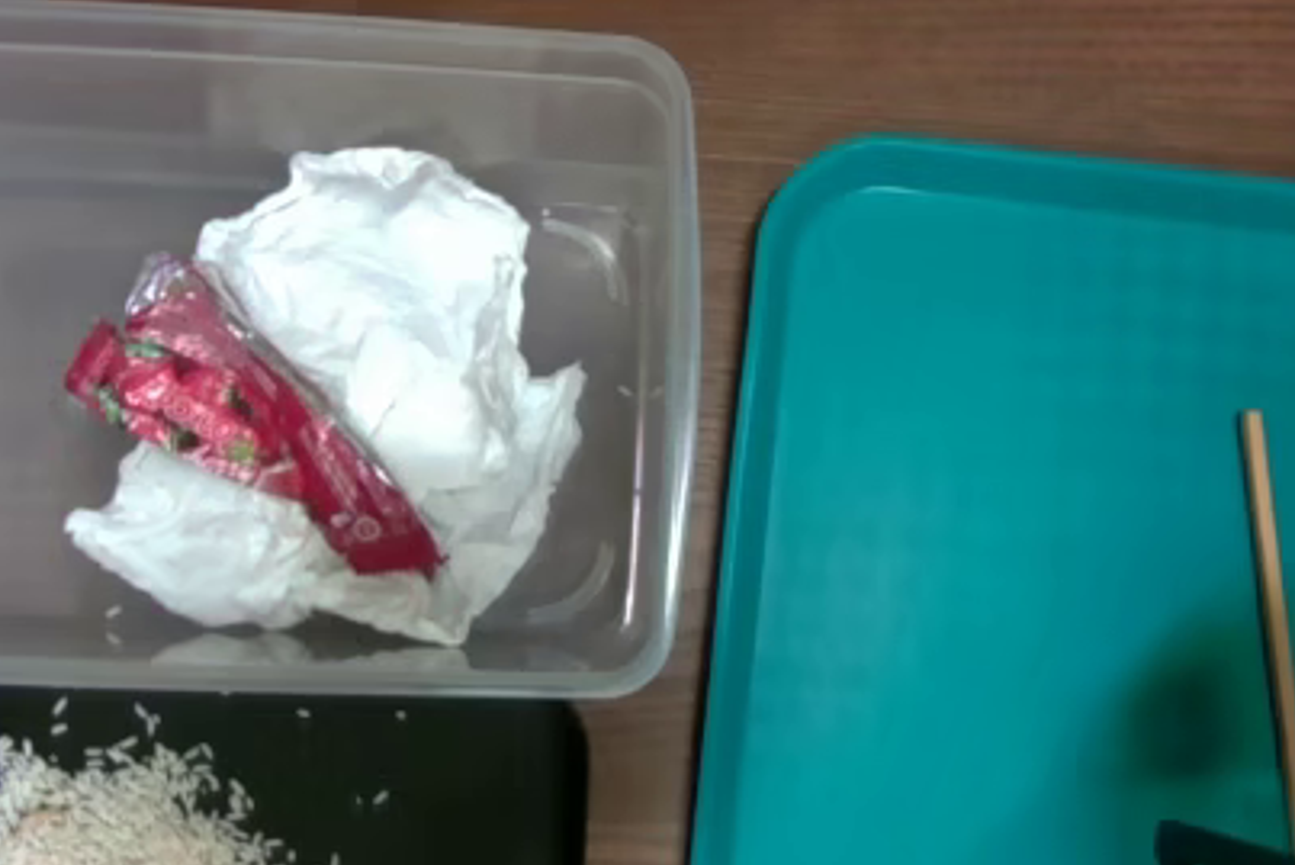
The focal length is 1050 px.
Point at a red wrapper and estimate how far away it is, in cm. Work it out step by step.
Pixel: (175, 377)
Edges: (126, 325), (427, 572)
Size in the image = sqrt((427 - 126)**2 + (572 - 325)**2) = 389 px
Real size ~ 12.6 cm
Depth = focal length * real size / size in the image = 1050 * 12.6 / 389 = 34.0 cm
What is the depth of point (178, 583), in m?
0.37
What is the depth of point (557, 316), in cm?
38.6
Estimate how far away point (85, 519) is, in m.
0.36
